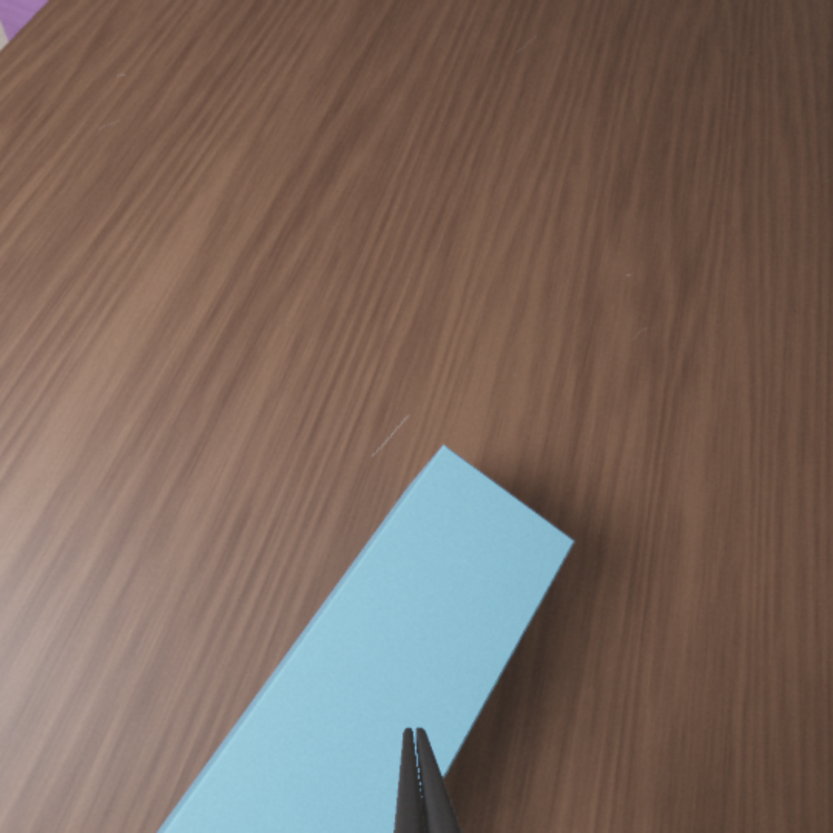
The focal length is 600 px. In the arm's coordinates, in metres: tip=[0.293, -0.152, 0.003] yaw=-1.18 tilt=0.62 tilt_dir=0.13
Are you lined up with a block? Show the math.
Block: at (384, 664)
Where the gripper would land, going straight down: (380, 721)
Offset right in the picture ≈ 0.002 m
Offset up in the picture ≈ 0.015 m
Picture right, in the arm's axes = (cos(yaw), sin(yaw)) = (cos(-1.18), sin(-1.18)) = (0.381, -0.925)
Picture up, in the arm's axes = (-sin(yaw), cos(yaw)) = (0.925, 0.381)
Move = offset right × picture right + offset up × picture up = 0.002 × (0.381, -0.925) + 0.015 × (0.925, 0.381) = (0.015, 0.004) m
Goal = tip + move = (0.293, -0.152) + (0.015, 0.004) = (0.308, -0.148) m
Distance to move = √(0.015² + 0.004²) = 0.016 m
Lined up (within 0.02 m)? 0.016 < 0.02, so yes
